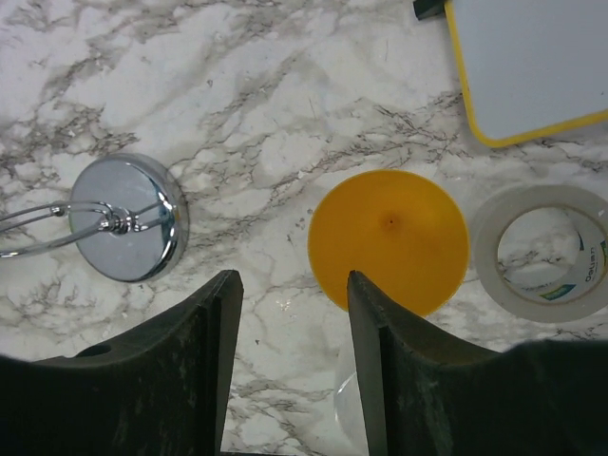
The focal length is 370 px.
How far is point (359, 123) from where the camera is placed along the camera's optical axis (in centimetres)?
34.8

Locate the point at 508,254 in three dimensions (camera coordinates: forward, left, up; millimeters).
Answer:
(331, -181, -21)

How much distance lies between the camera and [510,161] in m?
0.321

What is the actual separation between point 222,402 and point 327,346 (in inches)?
11.28

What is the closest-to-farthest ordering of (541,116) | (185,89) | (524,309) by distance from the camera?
(541,116)
(524,309)
(185,89)

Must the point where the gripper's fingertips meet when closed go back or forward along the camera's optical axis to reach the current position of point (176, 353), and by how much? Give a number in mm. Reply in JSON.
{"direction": "back", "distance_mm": 72}

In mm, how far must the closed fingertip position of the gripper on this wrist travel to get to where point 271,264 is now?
244

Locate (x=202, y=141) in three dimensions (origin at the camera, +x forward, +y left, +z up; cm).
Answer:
(38.9, 10.9, 9.4)

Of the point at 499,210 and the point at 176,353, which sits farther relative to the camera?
the point at 499,210

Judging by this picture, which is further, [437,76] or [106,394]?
[437,76]

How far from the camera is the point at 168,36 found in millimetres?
382

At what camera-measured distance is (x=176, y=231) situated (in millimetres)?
394

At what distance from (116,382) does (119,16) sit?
455mm

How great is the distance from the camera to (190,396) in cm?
8.6

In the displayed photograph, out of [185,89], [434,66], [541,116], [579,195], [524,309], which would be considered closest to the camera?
[541,116]

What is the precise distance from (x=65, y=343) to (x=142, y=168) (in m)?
0.270

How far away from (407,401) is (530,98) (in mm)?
264

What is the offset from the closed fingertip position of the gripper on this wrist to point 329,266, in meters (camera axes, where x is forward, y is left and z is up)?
(0.055, -0.018, 0.000)

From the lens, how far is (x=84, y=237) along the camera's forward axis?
0.377 meters

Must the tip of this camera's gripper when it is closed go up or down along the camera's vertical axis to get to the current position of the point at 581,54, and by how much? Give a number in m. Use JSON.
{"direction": "up", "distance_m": 0.124}

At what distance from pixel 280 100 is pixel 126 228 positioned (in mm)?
213

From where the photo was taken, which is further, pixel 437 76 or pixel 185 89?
pixel 185 89

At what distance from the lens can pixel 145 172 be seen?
1.278ft

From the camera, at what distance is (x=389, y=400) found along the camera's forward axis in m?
0.072

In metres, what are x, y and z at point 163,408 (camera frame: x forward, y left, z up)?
(0.071, 0.027, -0.034)

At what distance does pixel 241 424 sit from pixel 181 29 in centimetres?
43.7

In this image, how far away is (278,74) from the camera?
360mm
